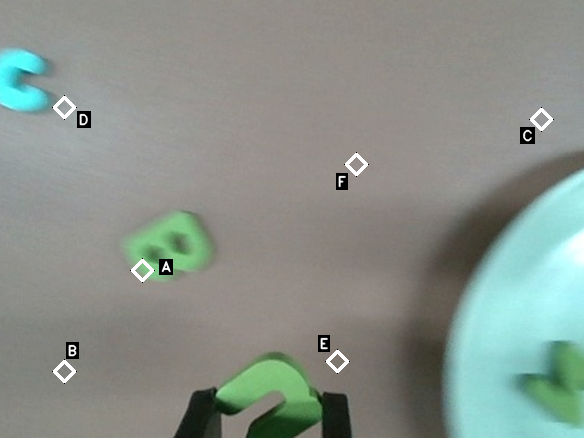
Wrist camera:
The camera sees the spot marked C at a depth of 247 mm.
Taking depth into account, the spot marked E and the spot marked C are 144 mm apart.
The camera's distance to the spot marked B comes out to 250 mm.
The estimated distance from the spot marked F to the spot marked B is 161 mm.
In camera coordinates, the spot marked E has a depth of 252 mm.
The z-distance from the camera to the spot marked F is 247 mm.
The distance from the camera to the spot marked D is 243 mm.
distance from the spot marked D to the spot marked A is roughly 78 mm
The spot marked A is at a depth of 248 mm.
